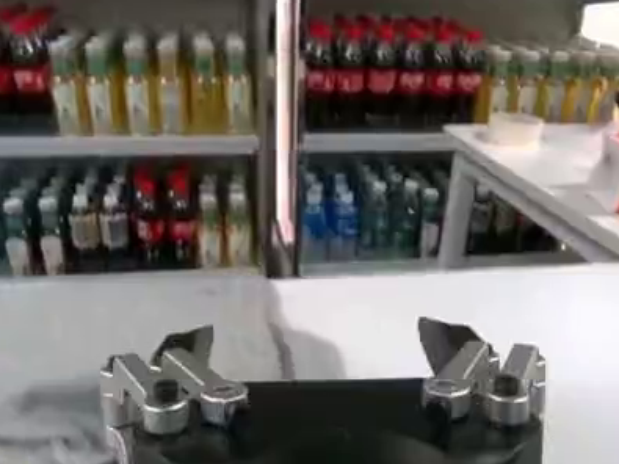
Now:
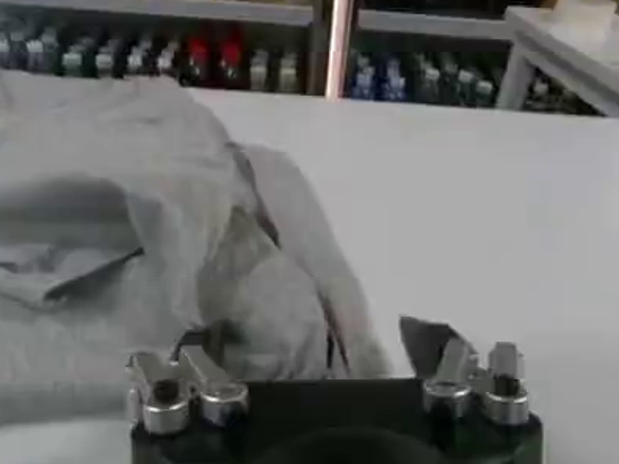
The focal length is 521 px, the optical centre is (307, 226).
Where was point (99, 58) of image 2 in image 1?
[42, 201]
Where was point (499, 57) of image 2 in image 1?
[440, 162]
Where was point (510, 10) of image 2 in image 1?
[445, 129]
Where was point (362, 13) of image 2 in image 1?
[306, 136]
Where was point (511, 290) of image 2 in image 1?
out of view
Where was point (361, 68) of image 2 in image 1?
[309, 185]
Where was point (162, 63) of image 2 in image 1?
[108, 201]
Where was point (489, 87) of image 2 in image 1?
[435, 194]
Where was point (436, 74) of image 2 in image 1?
[383, 187]
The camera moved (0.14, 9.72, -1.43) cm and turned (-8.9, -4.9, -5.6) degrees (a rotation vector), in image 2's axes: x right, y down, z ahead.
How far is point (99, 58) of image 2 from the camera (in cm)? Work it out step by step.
In image 1: (42, 201)
Lens distortion: small
Corrected for the turn = (42, 201) rotated by (8.9, 4.9, 5.6) degrees = (98, 98)
Parallax in y = 98 - 58 = 40 px
Pixels from centre = 98 - 226 = -128 px
Depth = (focal length * move down - pixels from centre * move ahead) / parallax = (521 * 9.72 - (-128) * (-1.43)) / 40 = (5064.12 - 183.04) / 40 = 4881.08 / 40 = 122.0 cm
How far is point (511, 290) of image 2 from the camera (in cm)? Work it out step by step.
In image 1: out of view, so can't triangulate
Estimated depth ≈ 27.7 cm
